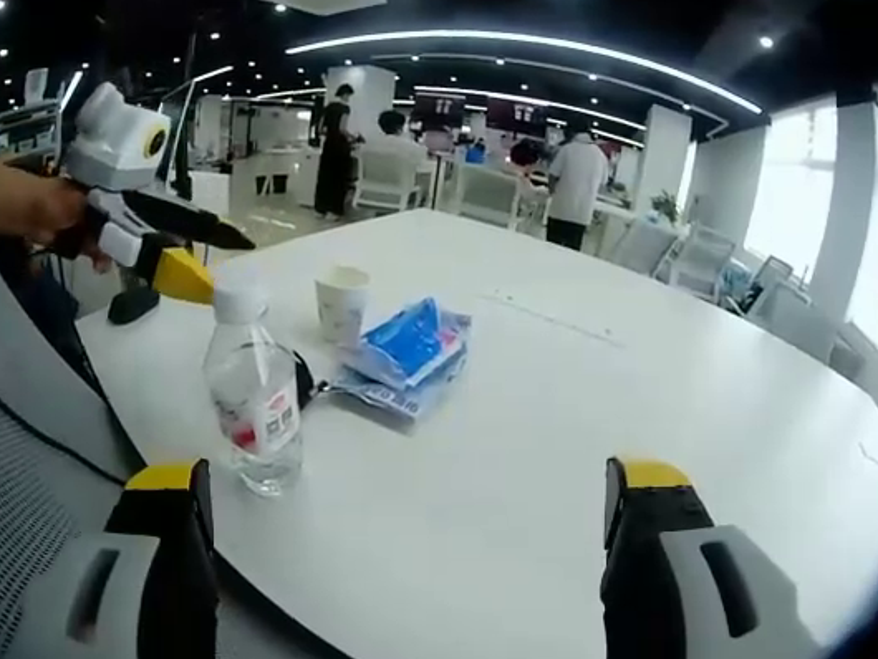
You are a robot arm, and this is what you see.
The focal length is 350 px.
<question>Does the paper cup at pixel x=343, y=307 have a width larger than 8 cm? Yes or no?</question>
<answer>No</answer>
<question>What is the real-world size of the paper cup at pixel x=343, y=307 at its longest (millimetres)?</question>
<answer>The estimated length of the paper cup at pixel x=343, y=307 is 101 mm.</answer>
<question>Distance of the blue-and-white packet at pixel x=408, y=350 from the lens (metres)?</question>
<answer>The depth of the blue-and-white packet at pixel x=408, y=350 is 0.384 m.</answer>
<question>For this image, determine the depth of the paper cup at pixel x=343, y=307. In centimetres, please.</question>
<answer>In camera coordinates, the paper cup at pixel x=343, y=307 has a depth of 42.2 cm.</answer>
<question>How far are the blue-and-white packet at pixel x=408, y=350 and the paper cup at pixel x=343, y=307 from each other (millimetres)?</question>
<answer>A straight line from the blue-and-white packet at pixel x=408, y=350 to the paper cup at pixel x=343, y=307 would be 100 mm long.</answer>
